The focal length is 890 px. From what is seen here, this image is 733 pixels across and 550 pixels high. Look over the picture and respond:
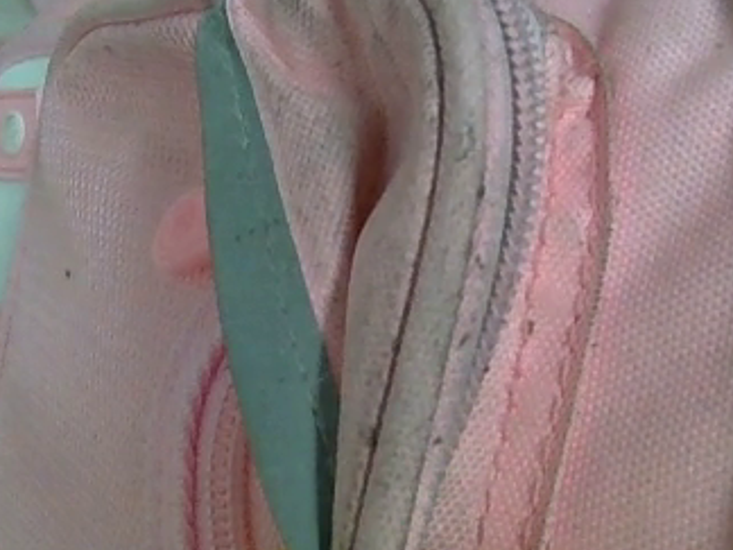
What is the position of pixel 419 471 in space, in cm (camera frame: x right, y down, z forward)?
(0.5, 1.7, 7.8)

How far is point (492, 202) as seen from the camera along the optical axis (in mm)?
87

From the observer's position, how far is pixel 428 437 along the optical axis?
0.08 m

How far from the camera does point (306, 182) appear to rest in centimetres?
10.1

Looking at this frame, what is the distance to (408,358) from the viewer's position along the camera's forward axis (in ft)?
0.27

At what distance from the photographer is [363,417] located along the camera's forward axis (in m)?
0.08

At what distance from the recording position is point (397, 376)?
8.1cm

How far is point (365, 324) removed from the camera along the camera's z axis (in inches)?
3.35

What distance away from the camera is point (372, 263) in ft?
0.29

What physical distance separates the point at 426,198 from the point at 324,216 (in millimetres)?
16

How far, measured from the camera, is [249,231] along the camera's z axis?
101 mm

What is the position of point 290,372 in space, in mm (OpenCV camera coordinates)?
(-8, 10, 90)

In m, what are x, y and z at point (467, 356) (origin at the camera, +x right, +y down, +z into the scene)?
(0.009, 0.008, 0.083)
